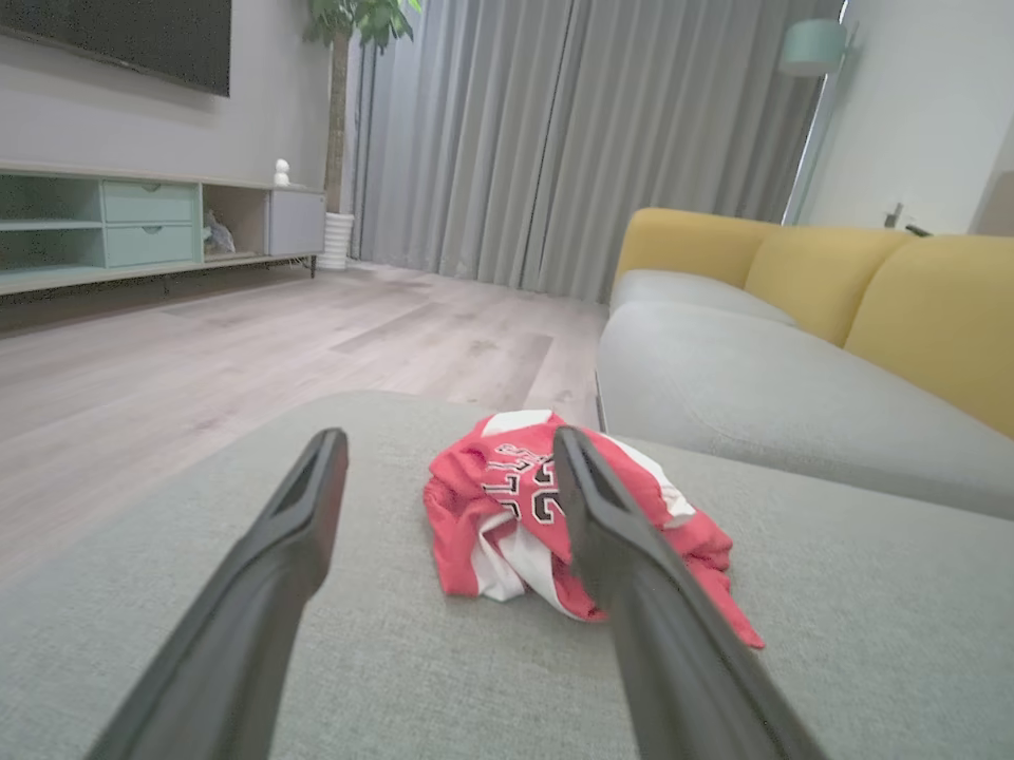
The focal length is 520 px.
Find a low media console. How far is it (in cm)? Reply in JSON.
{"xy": [33, 226], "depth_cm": 150.6}
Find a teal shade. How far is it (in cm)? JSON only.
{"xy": [809, 48], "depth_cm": 250.4}
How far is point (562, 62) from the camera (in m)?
3.26
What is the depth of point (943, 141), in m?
1.70
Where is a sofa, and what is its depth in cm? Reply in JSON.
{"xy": [772, 392], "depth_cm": 76.1}
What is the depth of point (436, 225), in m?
3.79
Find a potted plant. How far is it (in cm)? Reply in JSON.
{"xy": [337, 127], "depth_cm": 311.0}
